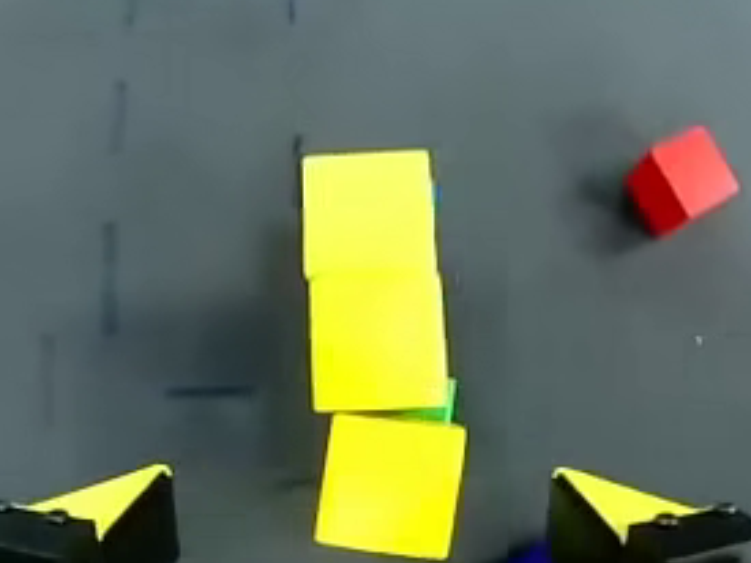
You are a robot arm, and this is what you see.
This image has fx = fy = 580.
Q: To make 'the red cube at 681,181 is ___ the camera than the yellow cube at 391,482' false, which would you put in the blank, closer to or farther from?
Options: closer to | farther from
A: closer to
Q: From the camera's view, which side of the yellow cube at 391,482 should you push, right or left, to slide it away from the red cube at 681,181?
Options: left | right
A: right
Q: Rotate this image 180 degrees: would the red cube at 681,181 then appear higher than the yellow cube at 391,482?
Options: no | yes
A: no
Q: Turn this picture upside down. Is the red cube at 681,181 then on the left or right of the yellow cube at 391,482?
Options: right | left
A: left
